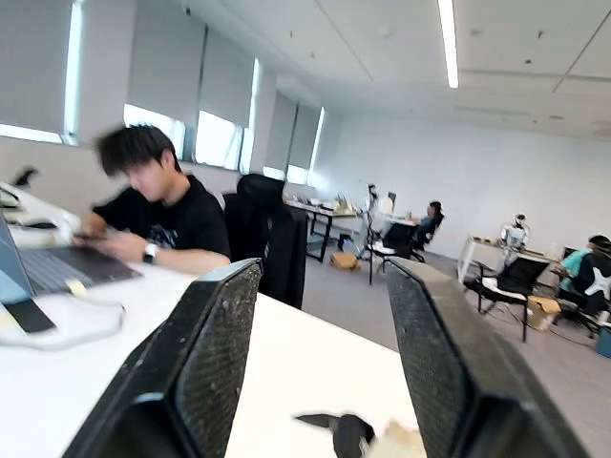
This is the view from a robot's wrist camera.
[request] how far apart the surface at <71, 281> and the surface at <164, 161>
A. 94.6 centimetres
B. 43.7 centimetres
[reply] B. 43.7 centimetres
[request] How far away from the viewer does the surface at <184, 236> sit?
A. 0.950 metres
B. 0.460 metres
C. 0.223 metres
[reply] A. 0.950 metres
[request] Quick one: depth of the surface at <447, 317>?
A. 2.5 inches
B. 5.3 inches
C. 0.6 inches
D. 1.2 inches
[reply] A. 2.5 inches
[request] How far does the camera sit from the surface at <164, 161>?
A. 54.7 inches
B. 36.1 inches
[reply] B. 36.1 inches
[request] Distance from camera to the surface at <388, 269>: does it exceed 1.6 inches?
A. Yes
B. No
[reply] A. Yes
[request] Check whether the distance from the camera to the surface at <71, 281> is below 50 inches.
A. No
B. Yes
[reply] B. Yes
